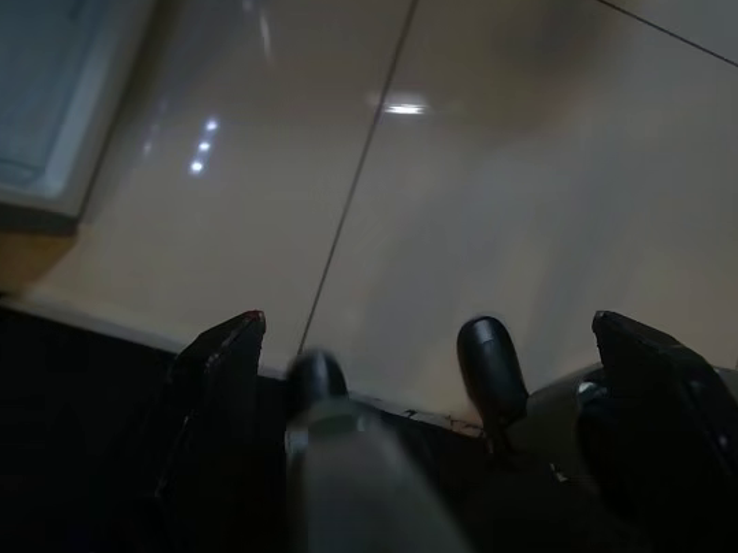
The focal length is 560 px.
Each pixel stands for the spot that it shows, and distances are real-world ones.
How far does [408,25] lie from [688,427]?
0.632 meters

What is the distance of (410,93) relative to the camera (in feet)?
2.086

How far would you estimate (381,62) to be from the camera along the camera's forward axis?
62.7 centimetres

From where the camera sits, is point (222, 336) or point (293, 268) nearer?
point (222, 336)

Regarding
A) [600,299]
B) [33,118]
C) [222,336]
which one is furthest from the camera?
[600,299]

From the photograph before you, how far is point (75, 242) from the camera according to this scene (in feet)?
1.787

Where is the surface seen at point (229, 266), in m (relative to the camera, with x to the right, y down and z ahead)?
(-0.145, -0.011, 0.583)

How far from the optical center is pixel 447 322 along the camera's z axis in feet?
2.094

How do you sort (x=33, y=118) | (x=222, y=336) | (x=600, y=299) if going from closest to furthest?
(x=222, y=336) < (x=33, y=118) < (x=600, y=299)

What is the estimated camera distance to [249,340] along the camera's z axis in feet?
0.344

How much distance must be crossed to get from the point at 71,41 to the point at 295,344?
0.349m

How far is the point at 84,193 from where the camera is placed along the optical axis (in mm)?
527

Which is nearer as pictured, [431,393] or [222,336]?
[222,336]

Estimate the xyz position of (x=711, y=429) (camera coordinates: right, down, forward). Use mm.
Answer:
(46, 21, 72)

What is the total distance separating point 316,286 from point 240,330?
508 millimetres

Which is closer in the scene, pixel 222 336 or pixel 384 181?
pixel 222 336

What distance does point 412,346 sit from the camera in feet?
2.063

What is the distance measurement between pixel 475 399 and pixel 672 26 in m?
0.583

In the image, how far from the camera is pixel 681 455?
0.251ft

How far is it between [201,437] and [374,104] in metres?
0.587

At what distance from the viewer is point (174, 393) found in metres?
0.081

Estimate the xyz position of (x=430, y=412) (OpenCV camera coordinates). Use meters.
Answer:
(0.071, 0.155, 0.631)

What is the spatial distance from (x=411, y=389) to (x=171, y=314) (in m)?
0.270
